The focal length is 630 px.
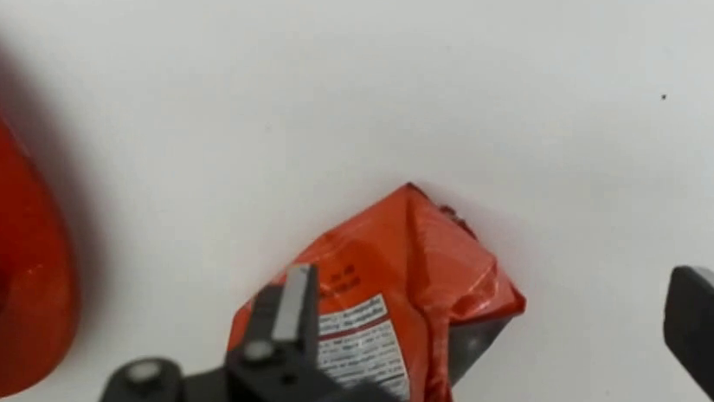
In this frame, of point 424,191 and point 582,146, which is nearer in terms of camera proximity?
point 582,146

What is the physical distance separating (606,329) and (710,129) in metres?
0.09

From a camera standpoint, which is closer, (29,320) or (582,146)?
(582,146)

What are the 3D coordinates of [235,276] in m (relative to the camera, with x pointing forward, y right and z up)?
(0.263, -0.050, -0.032)

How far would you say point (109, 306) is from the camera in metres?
0.29

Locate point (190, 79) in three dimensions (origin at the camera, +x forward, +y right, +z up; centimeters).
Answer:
(21.5, -5.5, 4.0)

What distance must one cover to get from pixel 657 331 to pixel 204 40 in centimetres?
19.2

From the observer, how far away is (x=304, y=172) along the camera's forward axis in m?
0.23

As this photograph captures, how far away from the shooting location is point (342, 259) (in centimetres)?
19.7

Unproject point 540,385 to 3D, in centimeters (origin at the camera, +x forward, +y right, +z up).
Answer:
(26.3, 7.7, -7.7)

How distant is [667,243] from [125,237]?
207 mm

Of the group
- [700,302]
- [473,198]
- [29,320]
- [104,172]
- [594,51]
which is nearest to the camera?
[700,302]

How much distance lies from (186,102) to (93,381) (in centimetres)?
18.2

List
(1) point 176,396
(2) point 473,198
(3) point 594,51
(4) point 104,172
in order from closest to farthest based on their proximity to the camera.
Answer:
(1) point 176,396 → (3) point 594,51 → (2) point 473,198 → (4) point 104,172

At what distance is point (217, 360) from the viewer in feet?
0.97

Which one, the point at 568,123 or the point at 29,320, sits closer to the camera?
the point at 568,123

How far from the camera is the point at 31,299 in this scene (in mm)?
278

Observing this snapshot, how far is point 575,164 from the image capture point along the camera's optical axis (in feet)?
0.67

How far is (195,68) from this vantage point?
8.34 inches

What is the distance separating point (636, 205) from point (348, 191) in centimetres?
9.7

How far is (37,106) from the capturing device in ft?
0.77

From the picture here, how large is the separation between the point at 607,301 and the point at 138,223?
7.25 inches

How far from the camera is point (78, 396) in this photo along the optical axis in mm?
337
